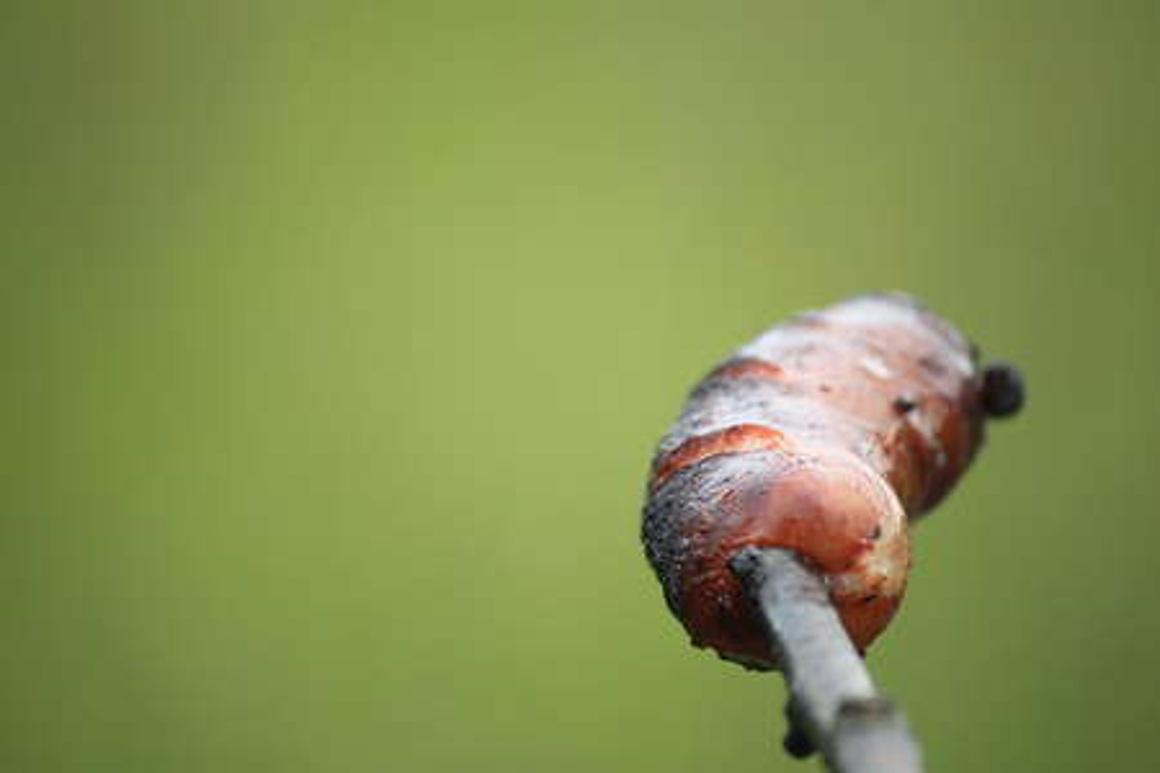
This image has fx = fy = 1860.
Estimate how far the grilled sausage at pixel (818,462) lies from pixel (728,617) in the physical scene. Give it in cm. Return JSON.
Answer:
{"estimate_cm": 2.9}
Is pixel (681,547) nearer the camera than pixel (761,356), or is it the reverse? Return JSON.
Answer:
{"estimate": "pixel (681,547)"}
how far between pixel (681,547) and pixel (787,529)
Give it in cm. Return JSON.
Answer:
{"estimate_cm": 1.9}
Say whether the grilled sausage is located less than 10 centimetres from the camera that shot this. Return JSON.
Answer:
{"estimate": false}
